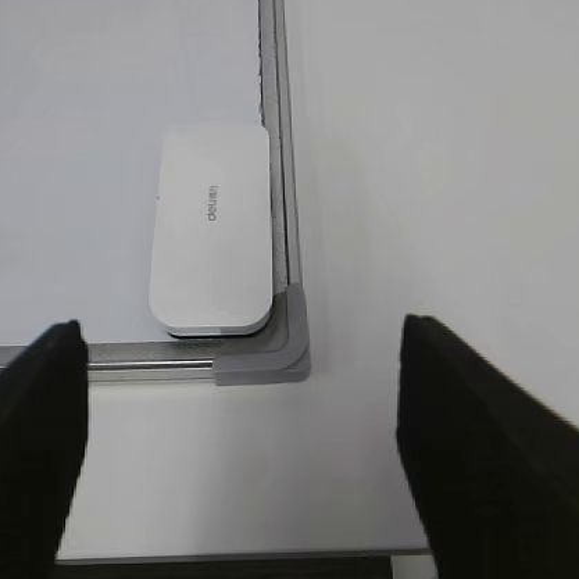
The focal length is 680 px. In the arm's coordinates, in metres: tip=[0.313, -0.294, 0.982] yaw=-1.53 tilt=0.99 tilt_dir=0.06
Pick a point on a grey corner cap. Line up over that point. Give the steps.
Grey corner cap: at (272, 357)
Spot straight below the gripper: (249, 538)
Error right in the image ≈ 0.013 m
Error up in the image ≈ 0.077 m
Image right, in the arm's axes = (cos(yaw), sin(yaw)) = (cos(-1.53), sin(-1.53)) = (0.041, -0.999)
Image up, in the arm's axes = (-sin(yaw), cos(yaw)) = (0.999, 0.041)
Move = error right × image right + error up × image up = 0.013 × (0.041, -0.999) + 0.077 × (0.999, 0.041) = (0.077, -0.010) m
New position = tip + move = (0.313, -0.294) + (0.077, -0.010) = (0.390, -0.304) m
Distance to move = √(0.077² + (-0.010)²) = 0.078 m
Already lined up (within 0.02 m)? 0.078 ≥ 0.02, so no
